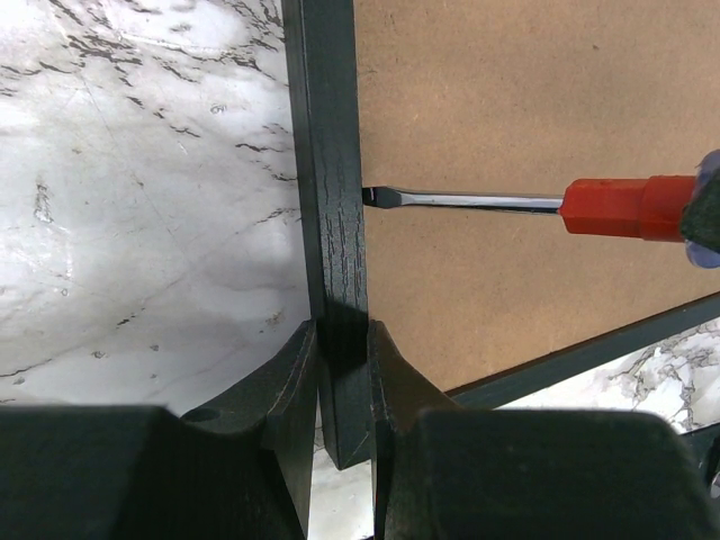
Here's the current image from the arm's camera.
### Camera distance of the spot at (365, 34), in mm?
Somewhere near 122 millimeters.

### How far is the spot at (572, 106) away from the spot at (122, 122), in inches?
It's about 5.9 inches.

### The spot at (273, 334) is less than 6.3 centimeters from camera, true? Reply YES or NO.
NO

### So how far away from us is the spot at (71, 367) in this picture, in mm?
122 millimeters, roughly.

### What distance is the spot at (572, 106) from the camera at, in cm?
Close to 16.2 centimeters.

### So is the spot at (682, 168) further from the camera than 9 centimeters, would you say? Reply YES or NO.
YES

